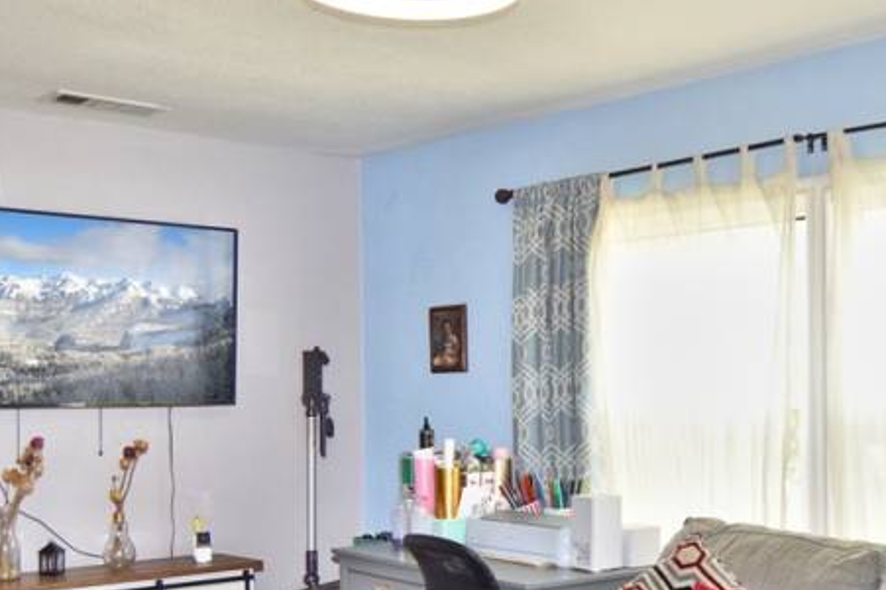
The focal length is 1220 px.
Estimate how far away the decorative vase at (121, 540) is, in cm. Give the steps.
Edges: (119, 518), (119, 566)
Actual size: about 18.7 cm
Size in pixels = 566 - 518 = 48 px
Depth = focal length * actual size / size in pixels = 1220 * 18.7 / 48 = 475.3 cm
